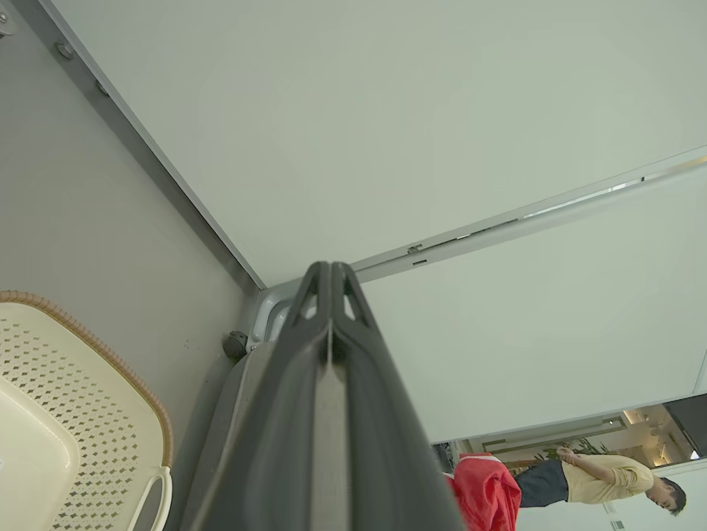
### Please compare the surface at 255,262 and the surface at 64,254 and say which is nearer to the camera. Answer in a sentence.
Of the surface at 255,262 and the surface at 64,254, the shallower in depth is the surface at 64,254.

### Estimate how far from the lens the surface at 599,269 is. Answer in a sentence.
Looking through the camera, the surface at 599,269 is about 37.3 in away.

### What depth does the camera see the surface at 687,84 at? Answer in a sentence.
The camera sees the surface at 687,84 at a depth of 26.2 in.

